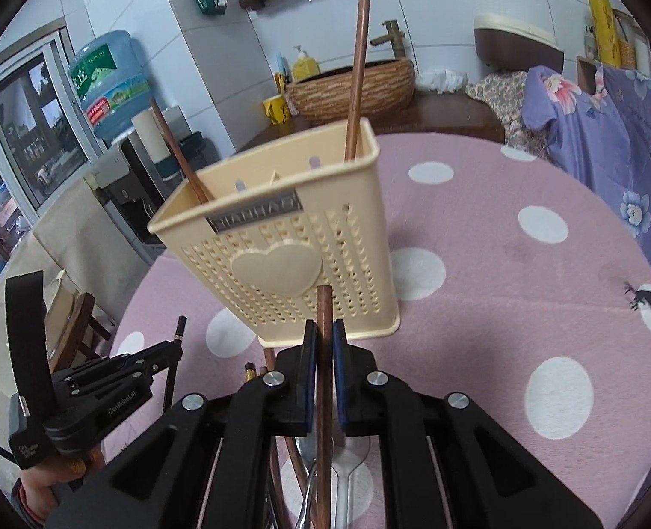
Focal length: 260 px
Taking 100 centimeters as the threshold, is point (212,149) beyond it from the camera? Nope
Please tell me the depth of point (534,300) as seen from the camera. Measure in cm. 18.0 centimeters
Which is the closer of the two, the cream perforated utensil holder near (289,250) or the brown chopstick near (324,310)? The brown chopstick
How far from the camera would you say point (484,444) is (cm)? 4.6 centimeters
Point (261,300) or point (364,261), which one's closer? Point (364,261)
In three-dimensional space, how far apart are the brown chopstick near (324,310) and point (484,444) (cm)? 8.8 centimeters
